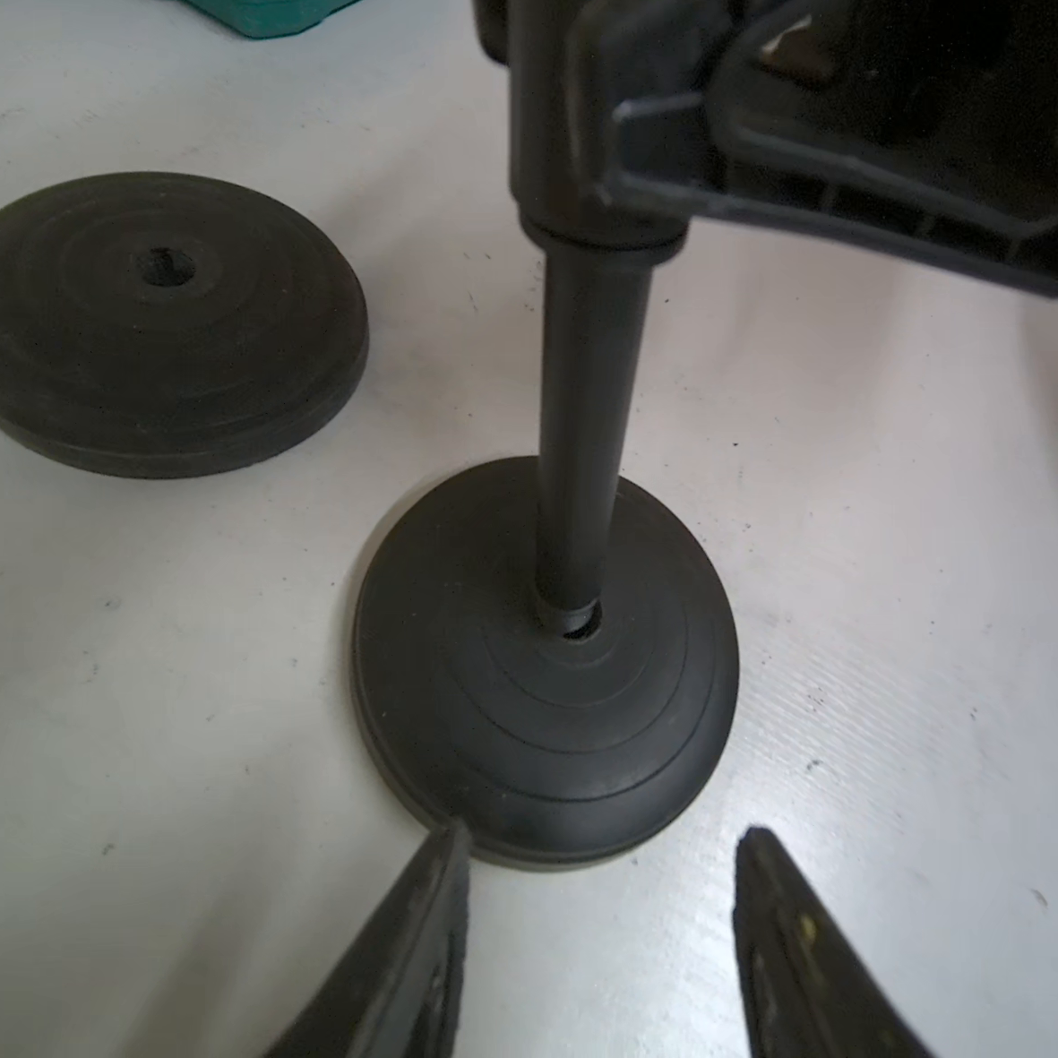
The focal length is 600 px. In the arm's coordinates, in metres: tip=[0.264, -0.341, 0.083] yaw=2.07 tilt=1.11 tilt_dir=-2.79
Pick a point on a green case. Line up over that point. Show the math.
Green case: at (280, 18)
Going straight down, the gripper lands at: (527, 901)
Gap right in the image ≈ -0.145 m
Gap up in the image ≈ 0.328 m
Image right, in the arm's axes = (cos(yaw), sin(yaw)) = (cos(2.07), sin(2.07)) = (-0.479, 0.878)
Image up, in the arm's axes = (-sin(yaw), cos(yaw)) = (-0.878, -0.479)
Move = gap right × image right + gap up × image up = -0.145 × (-0.479, 0.878) + 0.328 × (-0.878, -0.479) = (-0.219, -0.284) m
Goal = tip + move = (0.264, -0.341) + (-0.219, -0.284) = (0.045, -0.625) m
Length of the move = √((-0.219)² + (-0.284)²) = 0.359 m
Lined up before the move (within 0.02 m)? 0.359 ≥ 0.02, so no
